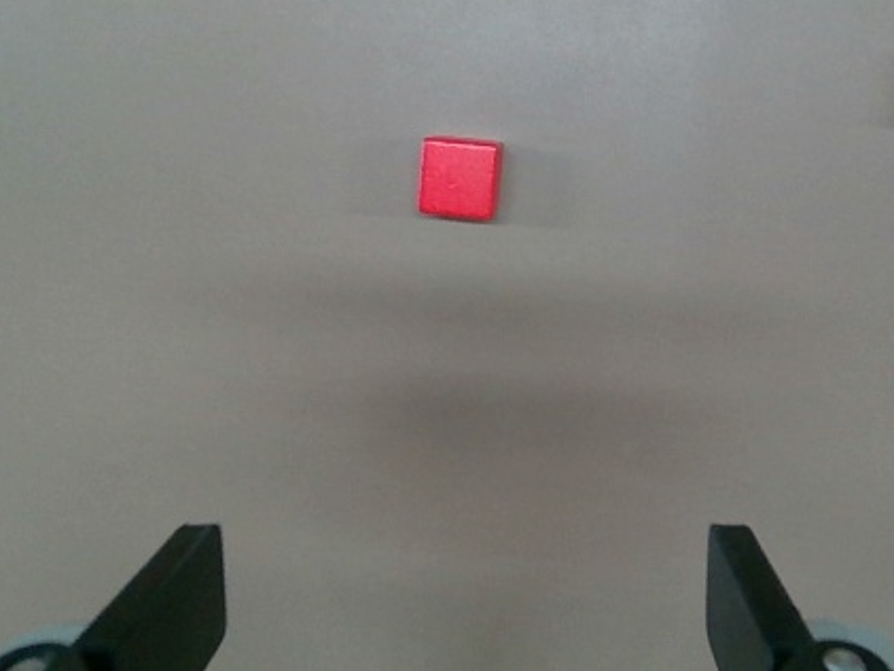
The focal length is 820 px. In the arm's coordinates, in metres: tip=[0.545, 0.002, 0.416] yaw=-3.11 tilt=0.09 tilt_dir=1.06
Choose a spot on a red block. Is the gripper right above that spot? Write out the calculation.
Red block: at (458, 170)
Where the gripper would land: (533, 221)
Error right in the image ~ -0.046 m
Error up in the image ~ 0.041 m
Image right, in the arm's axes = (cos(yaw), sin(yaw)) = (cos(-3.11), sin(-3.11)) = (-1.000, -0.032)
Image up, in the arm's axes = (-sin(yaw), cos(yaw)) = (0.032, -1.000)
Move = error right * image right + error up * image up = -0.046 * (-1.000, -0.032) + 0.041 * (0.032, -1.000) = (0.047, -0.040) m
New position = tip + move = (0.545, 0.002) + (0.047, -0.040) = (0.592, -0.038) m
Distance to move = sqrt(0.047**2 + (-0.040)**2) = 0.062 m
Lined up (within 0.02 m)? 0.062 >= 0.02, so no
